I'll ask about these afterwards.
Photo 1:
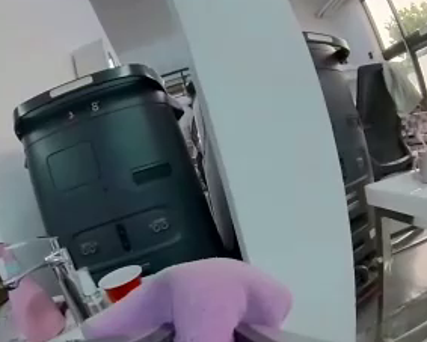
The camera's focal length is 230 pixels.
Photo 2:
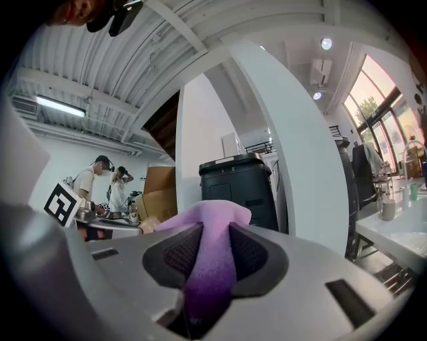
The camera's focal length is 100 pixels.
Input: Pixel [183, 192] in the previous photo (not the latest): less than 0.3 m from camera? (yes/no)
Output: No.
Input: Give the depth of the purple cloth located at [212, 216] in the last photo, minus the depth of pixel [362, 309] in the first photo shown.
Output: -0.542 m.
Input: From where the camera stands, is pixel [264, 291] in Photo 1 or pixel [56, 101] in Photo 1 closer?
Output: Pixel [264, 291] in Photo 1.
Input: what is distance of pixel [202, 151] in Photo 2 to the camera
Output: 1.219 m.
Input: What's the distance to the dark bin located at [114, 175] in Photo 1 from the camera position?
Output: 0.628 m.
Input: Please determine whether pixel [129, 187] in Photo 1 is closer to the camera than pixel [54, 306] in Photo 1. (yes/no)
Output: No.
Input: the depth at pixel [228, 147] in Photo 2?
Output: 1.772 m.
